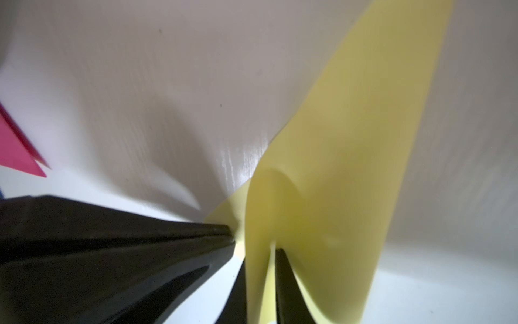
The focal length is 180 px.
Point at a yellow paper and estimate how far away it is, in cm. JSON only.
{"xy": [313, 187], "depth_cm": 7.6}
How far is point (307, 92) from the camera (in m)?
0.062
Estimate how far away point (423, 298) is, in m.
0.086
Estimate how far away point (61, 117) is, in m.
0.102
